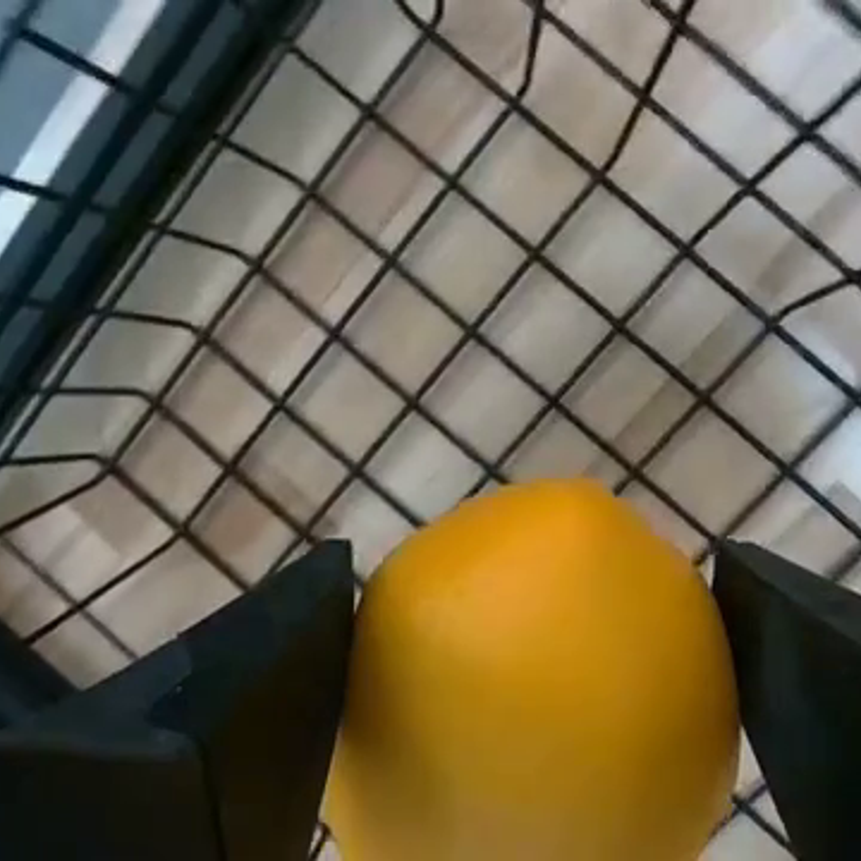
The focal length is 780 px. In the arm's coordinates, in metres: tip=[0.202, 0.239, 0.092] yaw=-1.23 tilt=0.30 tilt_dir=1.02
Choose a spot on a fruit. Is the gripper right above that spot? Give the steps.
Fruit: at (536, 658)
Spot straight below the gripper: (537, 572)
Gap right in the picture ≈ 0.002 m
Gap up in the picture ≈ -0.003 m
Picture right, in the arm's axes = (cos(yaw), sin(yaw)) = (cos(-1.23), sin(-1.23)) = (0.334, -0.942)
Picture up, in the arm's axes = (-sin(yaw), cos(yaw)) = (0.942, 0.334)
Move = gap right × picture right + gap up × picture up = 0.002 × (0.334, -0.942) + (-0.003) × (0.942, 0.334) = (-0.002, -0.003) m
Target = tip + move = (0.202, 0.239) + (-0.002, -0.003) = (0.200, 0.236) m
Length of the move = √((-0.002)² + (-0.003)²) = 0.004 m
Lined up (within 0.02 m)? 0.004 < 0.02, so yes
